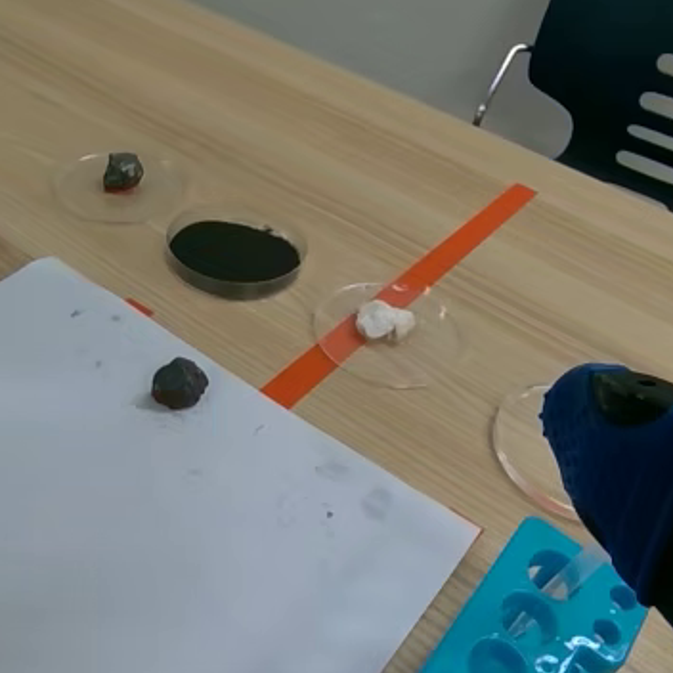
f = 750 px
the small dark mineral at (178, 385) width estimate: 2.4 centimetres
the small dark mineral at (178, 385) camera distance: 36.7 centimetres
